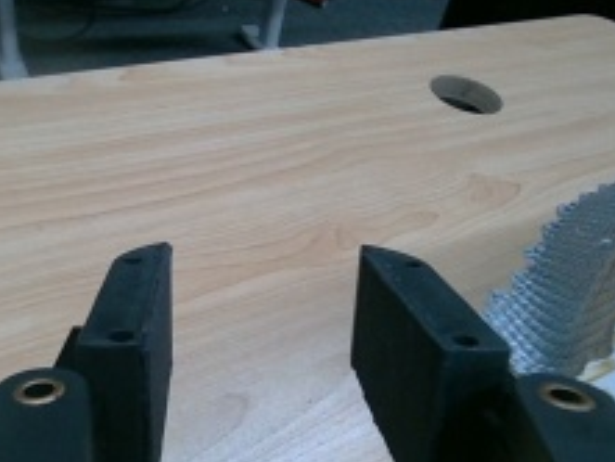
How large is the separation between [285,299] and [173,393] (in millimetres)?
67

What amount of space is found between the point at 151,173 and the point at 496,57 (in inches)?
12.34

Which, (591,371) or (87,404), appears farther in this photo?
(591,371)

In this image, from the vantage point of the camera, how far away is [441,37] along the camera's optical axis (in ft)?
1.652

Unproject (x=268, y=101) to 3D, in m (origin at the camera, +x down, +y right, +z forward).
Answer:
(-0.079, -0.025, 0.375)

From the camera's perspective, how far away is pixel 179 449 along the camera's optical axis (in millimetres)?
195

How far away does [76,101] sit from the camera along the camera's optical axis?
0.330 m

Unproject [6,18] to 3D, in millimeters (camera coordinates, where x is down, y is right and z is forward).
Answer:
(-508, -711, 1358)

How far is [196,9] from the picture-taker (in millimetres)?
1942

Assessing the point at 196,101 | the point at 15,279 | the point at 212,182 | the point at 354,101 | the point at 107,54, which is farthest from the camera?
the point at 107,54

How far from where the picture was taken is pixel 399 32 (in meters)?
2.195

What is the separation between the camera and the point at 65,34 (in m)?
1.649

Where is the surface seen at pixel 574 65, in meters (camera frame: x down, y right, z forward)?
(-0.128, 0.203, 0.515)

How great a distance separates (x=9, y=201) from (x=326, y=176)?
16.2cm

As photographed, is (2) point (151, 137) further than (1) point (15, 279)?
Yes

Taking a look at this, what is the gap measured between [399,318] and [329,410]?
14.5 cm

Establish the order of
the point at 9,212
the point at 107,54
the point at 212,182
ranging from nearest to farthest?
the point at 9,212 < the point at 212,182 < the point at 107,54

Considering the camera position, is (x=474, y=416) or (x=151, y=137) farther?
(x=151, y=137)

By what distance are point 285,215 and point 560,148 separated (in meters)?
0.206

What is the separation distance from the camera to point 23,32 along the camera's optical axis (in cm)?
161.5

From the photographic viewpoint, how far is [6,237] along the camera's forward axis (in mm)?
243

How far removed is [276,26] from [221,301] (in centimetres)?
164.0

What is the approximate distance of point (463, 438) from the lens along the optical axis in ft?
0.256
